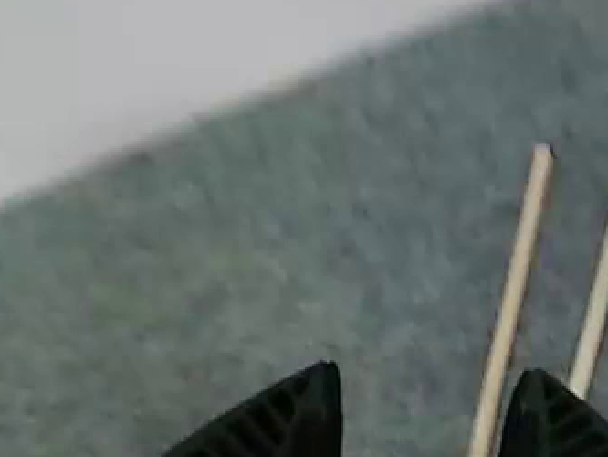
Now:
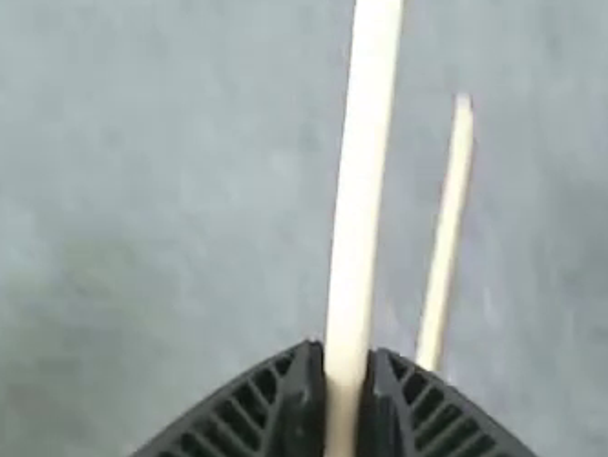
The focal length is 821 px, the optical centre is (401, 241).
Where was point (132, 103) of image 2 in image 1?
[189, 286]
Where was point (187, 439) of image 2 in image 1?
on the gripper
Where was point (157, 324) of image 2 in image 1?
out of view
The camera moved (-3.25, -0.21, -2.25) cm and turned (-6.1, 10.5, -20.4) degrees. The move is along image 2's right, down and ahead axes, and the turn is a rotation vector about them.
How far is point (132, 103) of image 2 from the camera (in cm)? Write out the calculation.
In image 1: (189, 286)
Lens distortion: small
Corrected for the turn = (189, 286) rotated by (6.1, -10.5, 20.4) degrees = (34, 90)
Disparity in x = 34 - 132 = -98 px
Pixels from centre = 34 - 401 = -367 px
Depth = (focal length × move right - pixels from centre × move ahead) / disparity = (821 × (-3.25) - (-367) × (-2.25)) / (-98) = (-2668.25 - 825.75) / (-98) = -3494 / (-98) = 35.7 cm
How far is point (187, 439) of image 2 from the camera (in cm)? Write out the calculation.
In image 1: it moves with the camera, so can't triangulate
Depth by eye ≈ 10.5 cm
